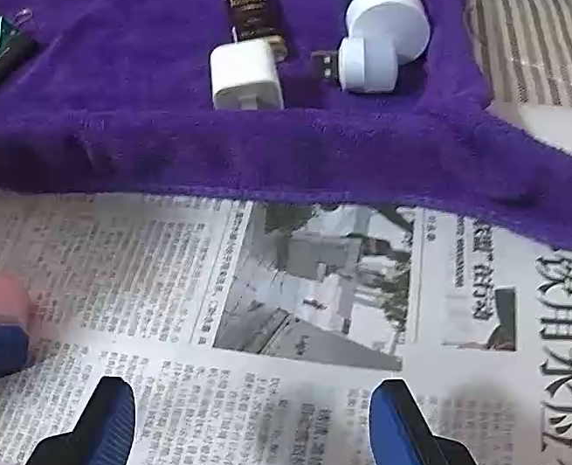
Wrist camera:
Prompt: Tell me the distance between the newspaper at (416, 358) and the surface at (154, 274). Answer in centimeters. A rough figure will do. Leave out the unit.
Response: 10

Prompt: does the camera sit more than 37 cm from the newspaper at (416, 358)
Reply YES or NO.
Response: NO

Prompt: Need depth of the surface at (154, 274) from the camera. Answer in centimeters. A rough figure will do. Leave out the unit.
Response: 19

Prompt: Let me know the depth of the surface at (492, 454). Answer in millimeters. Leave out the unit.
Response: 136

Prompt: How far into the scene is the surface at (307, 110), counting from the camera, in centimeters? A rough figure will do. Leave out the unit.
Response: 17

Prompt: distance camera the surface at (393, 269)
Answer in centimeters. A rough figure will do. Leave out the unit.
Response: 18

